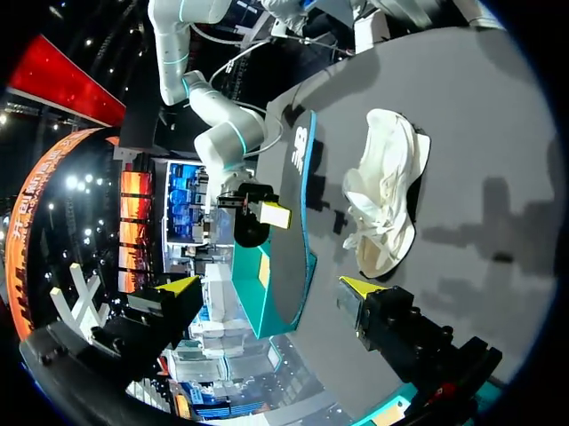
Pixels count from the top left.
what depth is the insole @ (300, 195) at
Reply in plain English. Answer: The distance between the lens and the insole @ (300, 195) is 188mm.
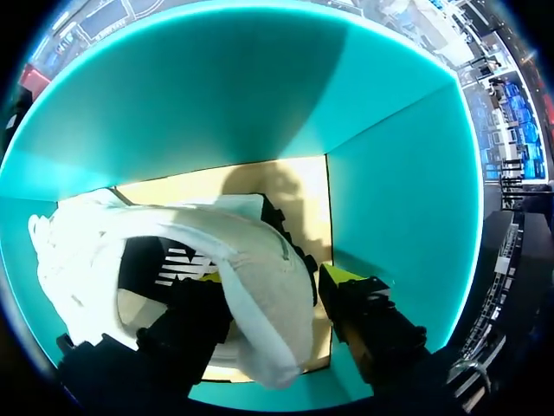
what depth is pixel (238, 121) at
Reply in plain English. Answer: The distance between the lens and pixel (238, 121) is 74mm.
